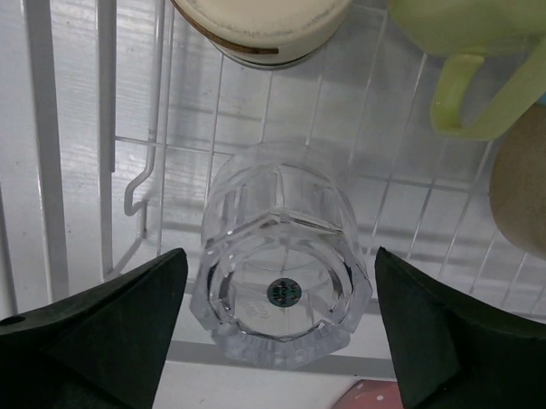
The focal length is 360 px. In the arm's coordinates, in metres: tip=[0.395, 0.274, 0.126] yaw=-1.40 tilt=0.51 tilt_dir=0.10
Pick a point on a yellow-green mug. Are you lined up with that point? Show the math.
Yellow-green mug: at (466, 31)
Going straight down, the gripper lands at: (279, 258)
Gap right in the picture ~ 0.071 m
Gap up in the picture ~ 0.087 m
Picture right, in the arm's axes = (cos(yaw), sin(yaw)) = (cos(-1.40), sin(-1.40)) = (0.170, -0.985)
Picture up, in the arm's axes = (-sin(yaw), cos(yaw)) = (0.985, 0.170)
Move = gap right * picture right + gap up * picture up = 0.071 * (0.170, -0.985) + 0.087 * (0.985, 0.170) = (0.098, -0.055) m
Goal = tip + move = (0.395, 0.274) + (0.098, -0.055) = (0.493, 0.219) m
Length of the move = sqrt(0.098**2 + (-0.055)**2) = 0.112 m
Lined up (within 0.02 m)? 0.112 >= 0.02, so no
